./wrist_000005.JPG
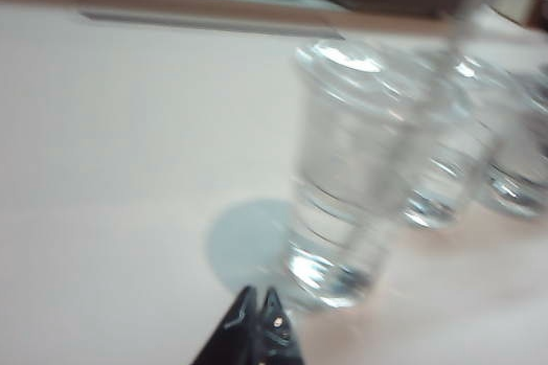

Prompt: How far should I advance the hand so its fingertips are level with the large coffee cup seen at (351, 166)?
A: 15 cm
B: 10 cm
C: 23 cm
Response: A

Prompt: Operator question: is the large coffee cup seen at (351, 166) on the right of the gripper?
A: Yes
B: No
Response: A

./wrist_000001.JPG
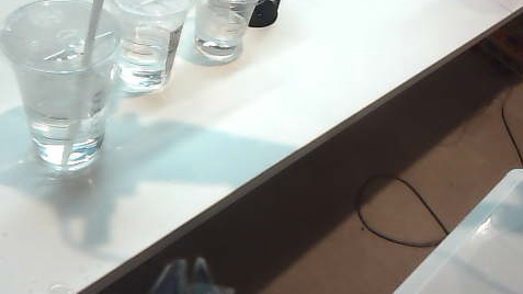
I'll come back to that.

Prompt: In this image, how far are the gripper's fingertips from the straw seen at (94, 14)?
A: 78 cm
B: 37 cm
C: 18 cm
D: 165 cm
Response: B

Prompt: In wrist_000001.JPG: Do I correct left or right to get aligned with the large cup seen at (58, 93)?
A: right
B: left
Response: B

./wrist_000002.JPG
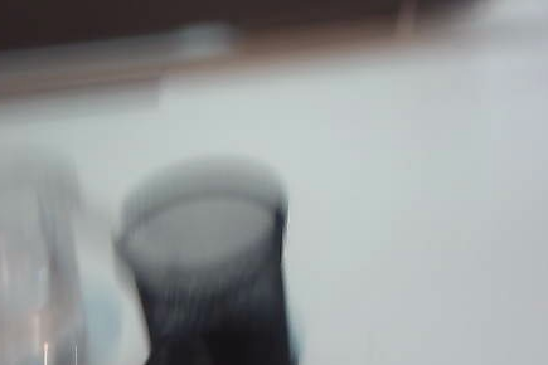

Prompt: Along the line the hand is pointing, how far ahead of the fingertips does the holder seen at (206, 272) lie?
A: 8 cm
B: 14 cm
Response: B

